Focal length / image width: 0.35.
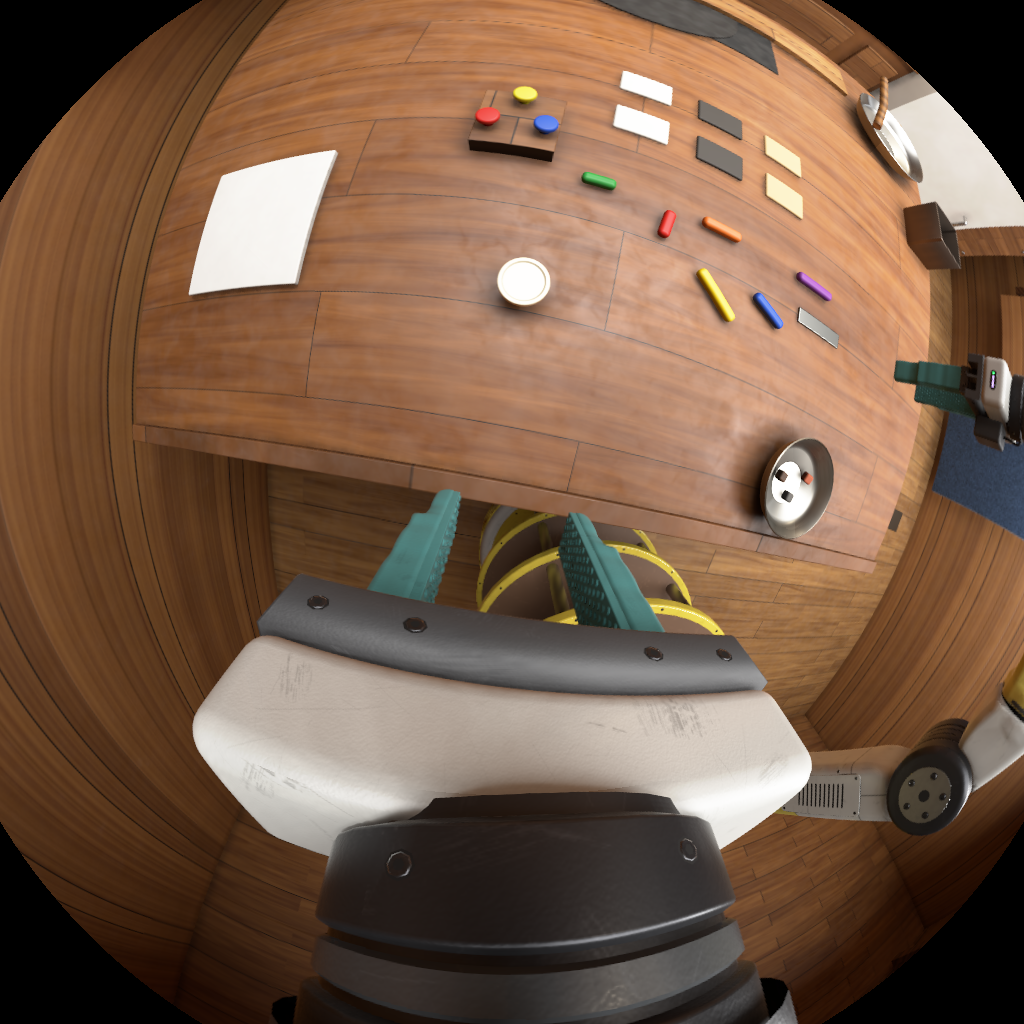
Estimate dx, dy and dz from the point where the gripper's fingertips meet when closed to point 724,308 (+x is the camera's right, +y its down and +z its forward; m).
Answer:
(0.308, -0.300, 0.215)

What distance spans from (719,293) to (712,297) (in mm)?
13

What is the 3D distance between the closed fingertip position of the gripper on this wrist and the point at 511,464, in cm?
32.3

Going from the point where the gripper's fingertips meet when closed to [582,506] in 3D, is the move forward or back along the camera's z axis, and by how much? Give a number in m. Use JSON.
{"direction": "forward", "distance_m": 0.326}

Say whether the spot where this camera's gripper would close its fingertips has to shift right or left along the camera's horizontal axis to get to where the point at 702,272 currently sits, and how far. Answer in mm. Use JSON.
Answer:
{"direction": "right", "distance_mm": 271}

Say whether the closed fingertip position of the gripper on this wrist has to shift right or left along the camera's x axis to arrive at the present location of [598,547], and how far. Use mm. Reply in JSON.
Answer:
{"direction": "right", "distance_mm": 36}

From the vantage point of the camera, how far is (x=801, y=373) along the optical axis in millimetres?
445

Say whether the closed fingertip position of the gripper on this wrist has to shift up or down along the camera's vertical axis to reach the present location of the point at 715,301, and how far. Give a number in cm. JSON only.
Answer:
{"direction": "up", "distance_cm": 31.1}

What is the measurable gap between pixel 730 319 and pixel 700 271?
8.3cm

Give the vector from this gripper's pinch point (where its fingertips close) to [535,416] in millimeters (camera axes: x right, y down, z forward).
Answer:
(32, -135, 291)

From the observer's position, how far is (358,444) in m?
0.484

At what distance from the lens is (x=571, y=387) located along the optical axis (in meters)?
0.463

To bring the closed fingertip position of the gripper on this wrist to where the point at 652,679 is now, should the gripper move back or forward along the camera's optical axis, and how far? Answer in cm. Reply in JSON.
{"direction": "back", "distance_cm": 12.3}

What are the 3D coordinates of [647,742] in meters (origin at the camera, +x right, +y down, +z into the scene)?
(0.022, 0.037, 0.047)

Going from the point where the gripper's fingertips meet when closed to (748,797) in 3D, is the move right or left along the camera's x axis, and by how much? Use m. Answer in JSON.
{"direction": "right", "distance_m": 0.039}

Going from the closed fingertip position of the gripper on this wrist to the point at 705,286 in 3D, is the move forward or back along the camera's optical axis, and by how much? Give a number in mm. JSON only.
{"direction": "forward", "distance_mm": 211}

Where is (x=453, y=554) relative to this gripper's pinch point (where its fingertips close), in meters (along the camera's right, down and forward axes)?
(-0.246, 0.173, 1.312)

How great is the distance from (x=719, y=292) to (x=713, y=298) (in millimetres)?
14

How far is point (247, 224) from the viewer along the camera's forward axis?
0.329 m

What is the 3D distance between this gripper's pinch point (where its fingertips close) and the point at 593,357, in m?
0.356
